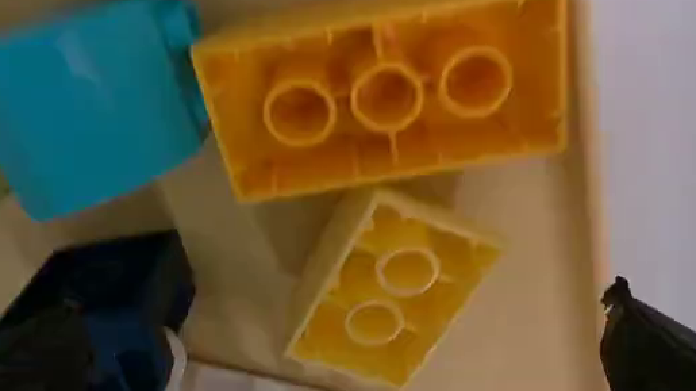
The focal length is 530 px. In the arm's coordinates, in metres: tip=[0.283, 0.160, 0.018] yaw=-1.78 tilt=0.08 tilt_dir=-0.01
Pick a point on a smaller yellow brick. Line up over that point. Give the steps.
Smaller yellow brick: pixel (408, 298)
Going straight down, the gripper lands at: (349, 255)
Gap right in the picture ≈ 0.014 m
Gap up in the picture ≈ -0.014 m
Picture right, in the arm's axes = (cos(yaw), sin(yaw)) = (cos(-1.78), sin(-1.78)) = (-0.208, -0.978)
Picture up, in the arm's axes = (-sin(yaw), cos(yaw)) = (0.978, -0.208)
Move = gap right × picture right + gap up × picture up = 0.014 × (-0.208, -0.978) + (-0.014) × (0.978, -0.208) = (-0.017, -0.011) m
Target = tip + move = (0.283, 0.160) + (-0.017, -0.011) = (0.266, 0.149) m
Length of the move = √((-0.017)² + (-0.011)²) = 0.02025 m
Lined up to begin with (within 0.02 m)? 0.02025 ≥ 0.02, so no
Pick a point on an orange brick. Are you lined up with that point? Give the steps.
Orange brick: pixel (515, 65)
Going straight down, the gripper lands at: (349, 255)
Gap right in the picture ≈ 0.032 m
Gap up in the picture ≈ 0.043 m
Picture right, in the arm's axes = (cos(yaw), sin(yaw)) = (cos(-1.78), sin(-1.78)) = (-0.208, -0.978)
Picture up, in the arm's axes = (-sin(yaw), cos(yaw)) = (0.978, -0.208)
Move = gap right × picture right + gap up × picture up = 0.032 × (-0.208, -0.978) + 0.043 × (0.978, -0.208) = (0.035, -0.040) m
Target = tip + move = (0.283, 0.160) + (0.035, -0.040) = (0.318, 0.120) m
Length of the move = √(0.035² + (-0.040)²) = 0.053 m
Lined up (within 0.02 m)? 0.053 ≥ 0.02, so no
